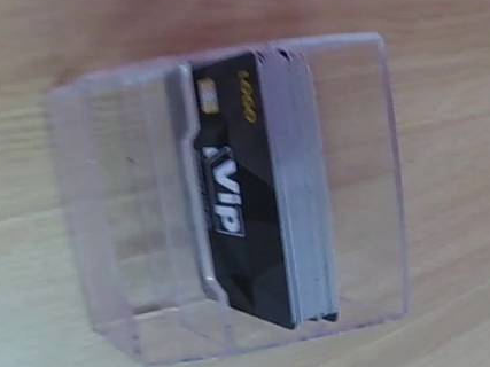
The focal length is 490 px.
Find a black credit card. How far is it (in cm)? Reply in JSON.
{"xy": [233, 154], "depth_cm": 15.6}
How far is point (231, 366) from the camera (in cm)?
22.4
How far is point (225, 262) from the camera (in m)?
0.17
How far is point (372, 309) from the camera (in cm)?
24.0
